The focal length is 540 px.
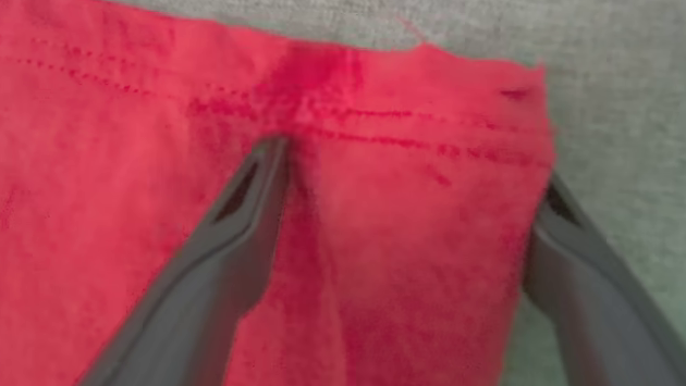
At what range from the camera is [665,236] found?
0.09 m

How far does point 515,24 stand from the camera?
9.7 centimetres

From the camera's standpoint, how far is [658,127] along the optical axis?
0.09 metres

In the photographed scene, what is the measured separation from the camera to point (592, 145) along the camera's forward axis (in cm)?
9.3

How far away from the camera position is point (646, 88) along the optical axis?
9.0 cm

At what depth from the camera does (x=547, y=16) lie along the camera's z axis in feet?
0.31

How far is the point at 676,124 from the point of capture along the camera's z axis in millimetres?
89
